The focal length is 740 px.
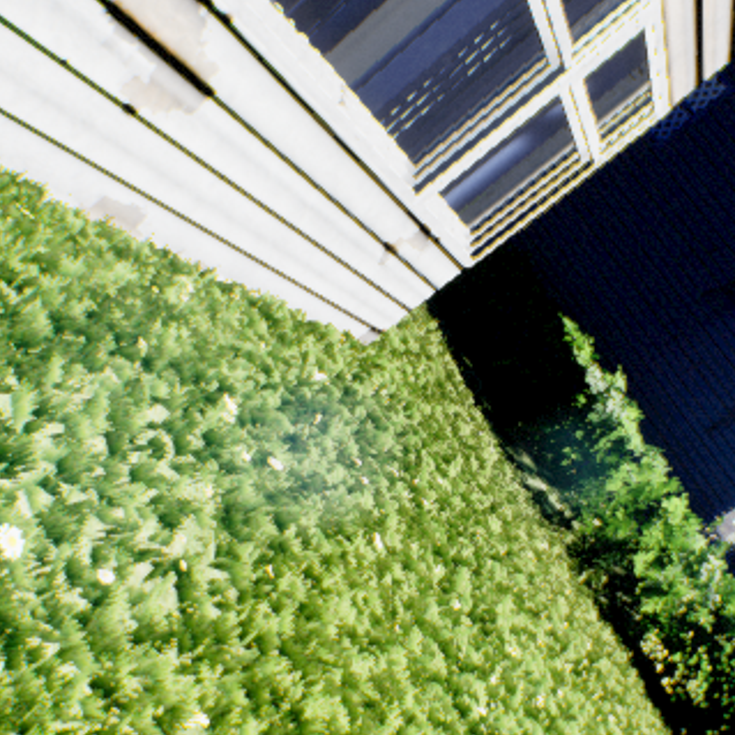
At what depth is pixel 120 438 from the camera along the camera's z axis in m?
2.35

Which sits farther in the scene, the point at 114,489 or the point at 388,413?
the point at 388,413

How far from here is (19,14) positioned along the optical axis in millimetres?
2448

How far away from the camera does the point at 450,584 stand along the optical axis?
412 centimetres

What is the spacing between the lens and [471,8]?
4.05m

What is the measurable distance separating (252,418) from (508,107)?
212 centimetres

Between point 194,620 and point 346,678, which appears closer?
point 194,620

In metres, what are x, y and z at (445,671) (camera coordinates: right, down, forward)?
(0.38, 1.48, 3.41)

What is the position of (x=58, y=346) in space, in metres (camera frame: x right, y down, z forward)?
(-0.89, -0.04, 2.35)

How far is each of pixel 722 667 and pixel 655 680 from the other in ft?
2.71

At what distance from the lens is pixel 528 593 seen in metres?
5.66

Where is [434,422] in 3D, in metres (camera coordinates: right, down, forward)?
(0.54, 0.45, 5.69)

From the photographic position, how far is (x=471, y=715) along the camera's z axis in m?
3.42

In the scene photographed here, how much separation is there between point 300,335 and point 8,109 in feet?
6.27

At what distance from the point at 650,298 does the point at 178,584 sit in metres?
12.4

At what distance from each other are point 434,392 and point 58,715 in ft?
16.5

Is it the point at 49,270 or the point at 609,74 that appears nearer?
the point at 49,270

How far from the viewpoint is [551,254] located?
14.0 m

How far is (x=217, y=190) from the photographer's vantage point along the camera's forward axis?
133 inches

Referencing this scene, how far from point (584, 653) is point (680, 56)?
4.57 meters

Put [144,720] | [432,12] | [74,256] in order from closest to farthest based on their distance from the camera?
[144,720] < [74,256] < [432,12]

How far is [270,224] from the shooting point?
3742 mm

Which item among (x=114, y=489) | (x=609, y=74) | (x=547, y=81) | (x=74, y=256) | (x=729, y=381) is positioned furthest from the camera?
(x=729, y=381)
